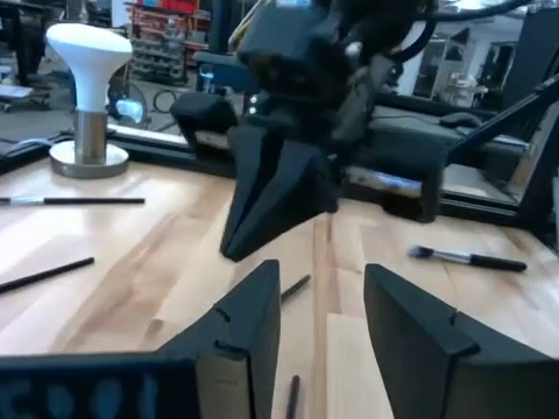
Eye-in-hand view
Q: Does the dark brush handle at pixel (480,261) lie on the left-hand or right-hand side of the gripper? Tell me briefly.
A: Going by the photo, right.
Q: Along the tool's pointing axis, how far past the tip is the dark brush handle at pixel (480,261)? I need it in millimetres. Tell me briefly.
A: About 300 millimeters.
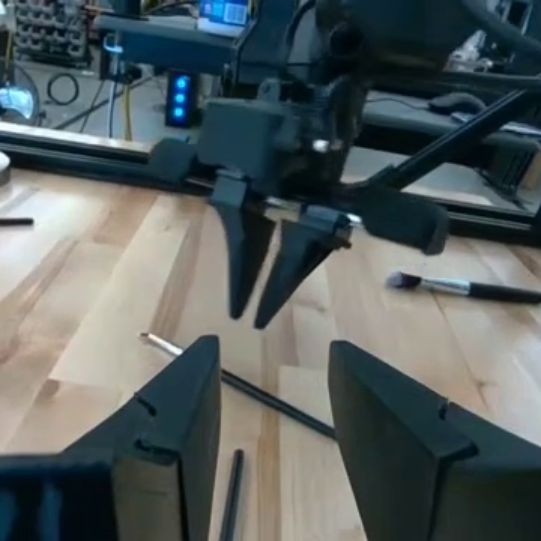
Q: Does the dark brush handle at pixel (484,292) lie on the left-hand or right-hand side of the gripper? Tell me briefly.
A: Going by the photo, right.
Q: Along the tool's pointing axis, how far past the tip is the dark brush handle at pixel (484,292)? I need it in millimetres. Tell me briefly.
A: About 302 millimeters.
